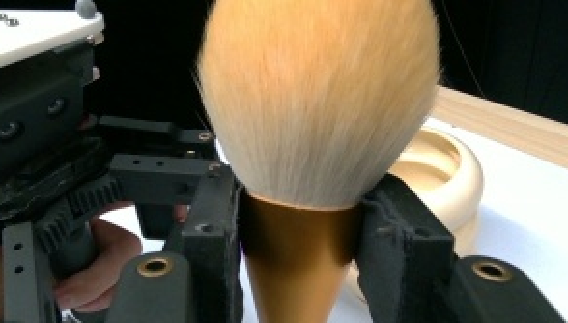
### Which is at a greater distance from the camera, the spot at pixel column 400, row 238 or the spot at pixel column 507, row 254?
the spot at pixel column 507, row 254

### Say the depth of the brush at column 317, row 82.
71 millimetres

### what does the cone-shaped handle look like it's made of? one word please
metal

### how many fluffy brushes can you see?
just one

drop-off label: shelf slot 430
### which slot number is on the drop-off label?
the label says slot 430.

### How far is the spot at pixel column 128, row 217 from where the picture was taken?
429 millimetres

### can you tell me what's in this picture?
a black gripper is holding a big fluffy brush upright, with a cream-coloured rounded object on a white surface behind it.

